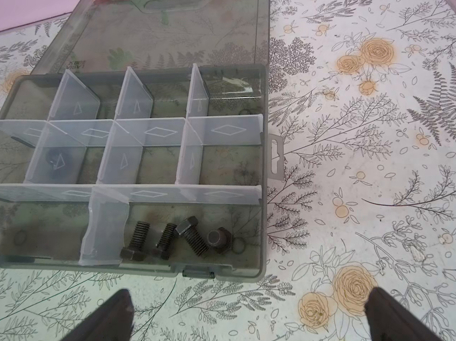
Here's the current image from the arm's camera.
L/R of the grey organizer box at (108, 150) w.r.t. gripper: Left.
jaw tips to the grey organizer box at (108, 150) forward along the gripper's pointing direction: 5.8 in.
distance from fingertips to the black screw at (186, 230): 5.6 in.
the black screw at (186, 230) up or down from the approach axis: Down.
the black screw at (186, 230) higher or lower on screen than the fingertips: Higher.
